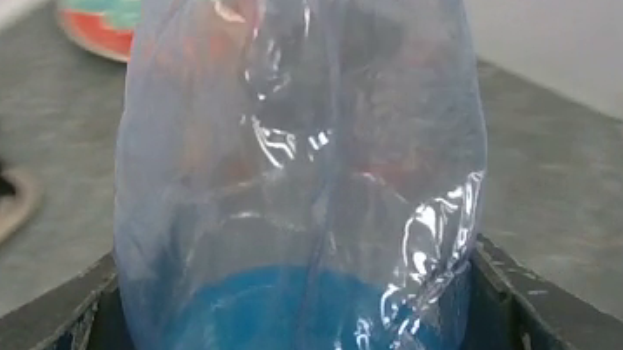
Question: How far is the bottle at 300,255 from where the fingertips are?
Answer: About 5.9 centimeters from the bottle at 300,255.

